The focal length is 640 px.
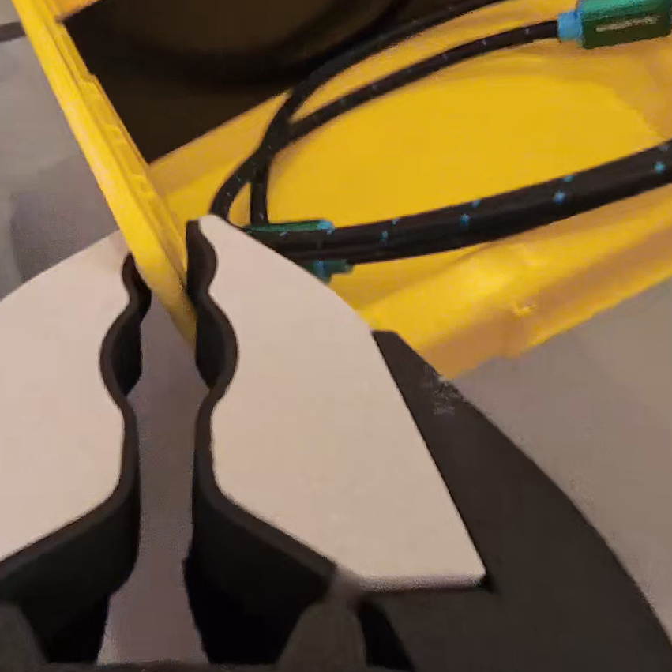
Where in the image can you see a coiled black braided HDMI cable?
[561,175]

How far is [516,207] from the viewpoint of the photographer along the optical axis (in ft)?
0.444

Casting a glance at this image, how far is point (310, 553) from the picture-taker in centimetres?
6.9

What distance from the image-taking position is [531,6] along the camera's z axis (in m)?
0.268

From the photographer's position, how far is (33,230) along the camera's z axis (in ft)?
1.048

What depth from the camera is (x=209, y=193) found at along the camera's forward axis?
0.239 metres

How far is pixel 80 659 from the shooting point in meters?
0.221

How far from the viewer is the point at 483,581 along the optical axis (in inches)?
2.80

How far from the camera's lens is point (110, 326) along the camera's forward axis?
0.300ft
